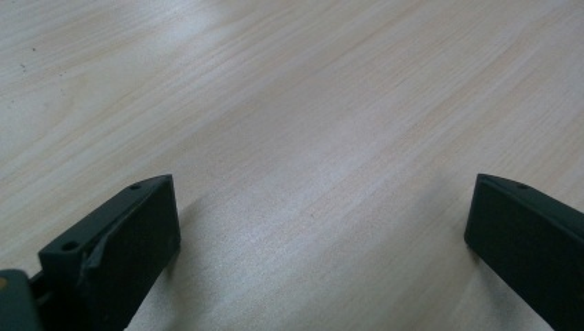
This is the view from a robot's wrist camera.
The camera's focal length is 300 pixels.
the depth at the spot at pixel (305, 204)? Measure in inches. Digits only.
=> 4.1
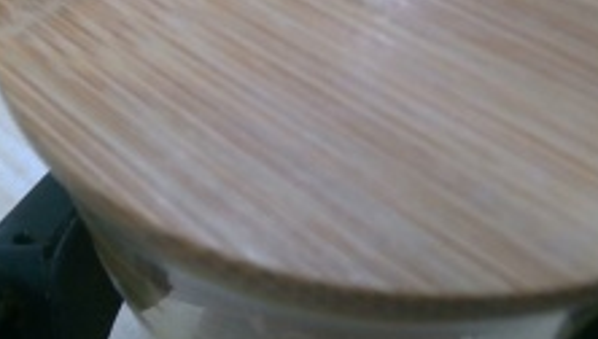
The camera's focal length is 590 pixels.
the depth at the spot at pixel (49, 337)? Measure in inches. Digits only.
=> 2.7
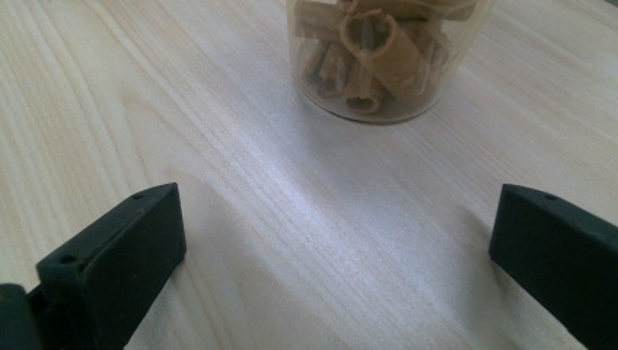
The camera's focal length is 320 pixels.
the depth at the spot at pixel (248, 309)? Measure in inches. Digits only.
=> 3.5
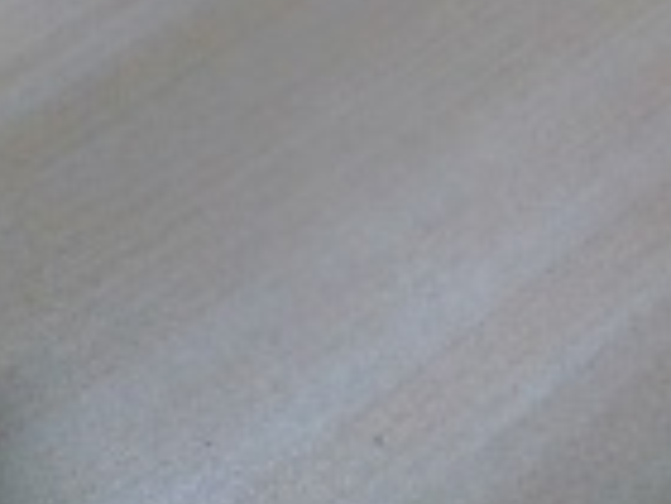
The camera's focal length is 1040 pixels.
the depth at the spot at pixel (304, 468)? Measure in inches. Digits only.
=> 3.9
